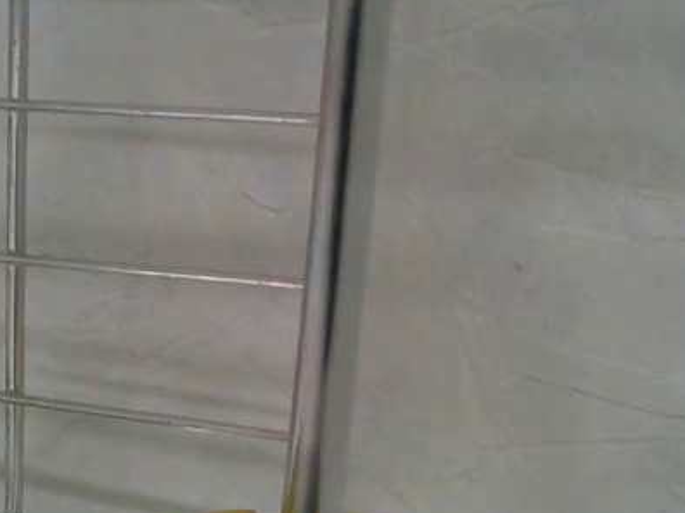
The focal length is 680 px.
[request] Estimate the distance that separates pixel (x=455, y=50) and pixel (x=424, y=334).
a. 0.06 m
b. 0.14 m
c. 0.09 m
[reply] a
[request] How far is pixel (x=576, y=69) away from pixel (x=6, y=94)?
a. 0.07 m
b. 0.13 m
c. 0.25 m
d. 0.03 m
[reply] b
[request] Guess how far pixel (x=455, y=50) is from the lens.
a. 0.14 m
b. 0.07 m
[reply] a
